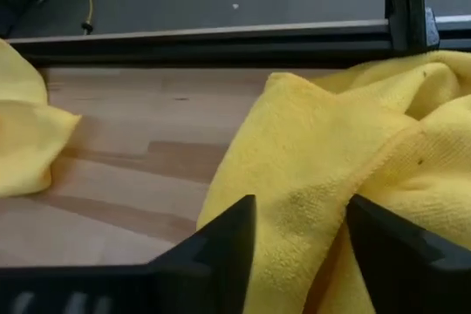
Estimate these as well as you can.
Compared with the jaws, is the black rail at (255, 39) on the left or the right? left
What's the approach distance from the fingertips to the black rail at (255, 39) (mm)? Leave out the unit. 142
